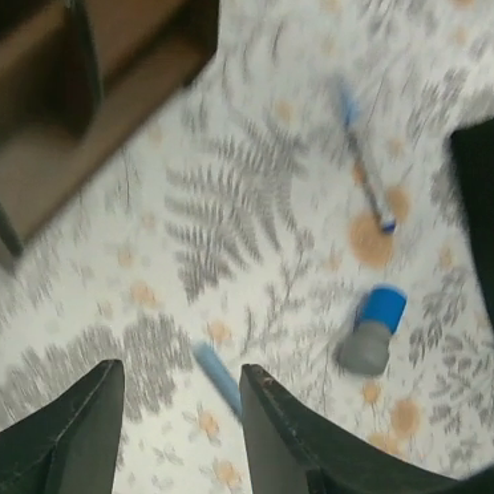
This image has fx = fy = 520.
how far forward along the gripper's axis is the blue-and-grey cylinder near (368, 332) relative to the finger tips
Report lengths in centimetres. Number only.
14.6

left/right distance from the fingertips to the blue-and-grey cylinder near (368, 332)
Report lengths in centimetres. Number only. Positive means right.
+13.2

